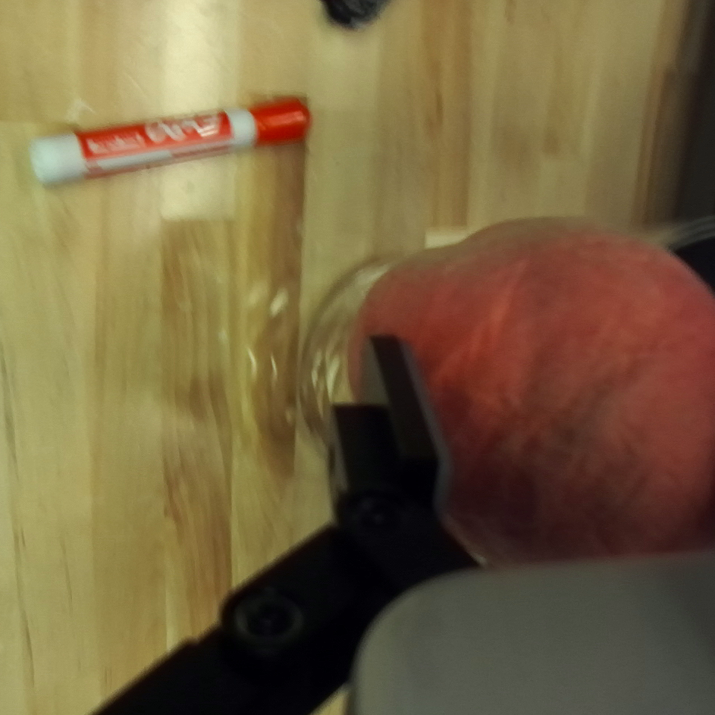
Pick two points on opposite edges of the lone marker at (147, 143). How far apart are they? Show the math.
Real size ≈ 12.0 cm
Edge pixels: (32, 164), (309, 114)
Size in pixels = √((309 - 32)² + (164 - 114)²) = 281 px
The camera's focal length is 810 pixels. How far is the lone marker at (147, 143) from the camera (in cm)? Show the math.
Depth = focal length × real size / size in pixels = 810 × 12.0 / 281 = 34.6 cm
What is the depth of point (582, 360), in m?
0.144
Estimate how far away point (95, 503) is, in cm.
37.1
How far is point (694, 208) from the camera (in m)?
0.482
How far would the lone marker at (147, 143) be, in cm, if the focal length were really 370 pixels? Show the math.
Depth = focal length × real size / size in pixels = 370 × 12.0 / 281 = 15.8 cm
